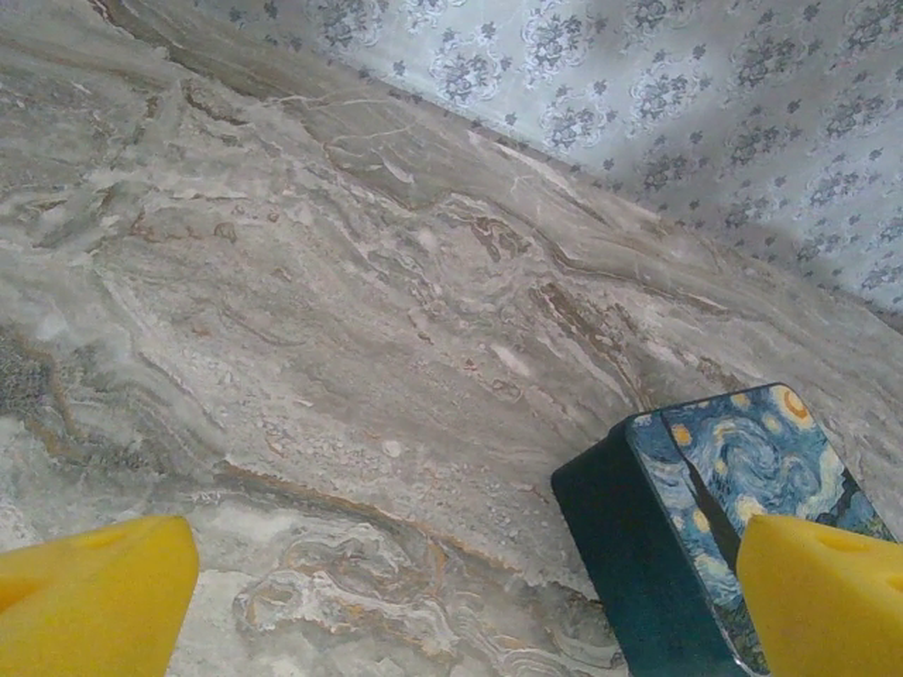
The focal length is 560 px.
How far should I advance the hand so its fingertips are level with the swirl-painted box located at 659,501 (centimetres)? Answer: 14.0 cm.
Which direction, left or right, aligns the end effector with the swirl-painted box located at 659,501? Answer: Right.
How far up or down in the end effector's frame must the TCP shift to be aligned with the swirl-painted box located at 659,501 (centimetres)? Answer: Down 11.5 cm.
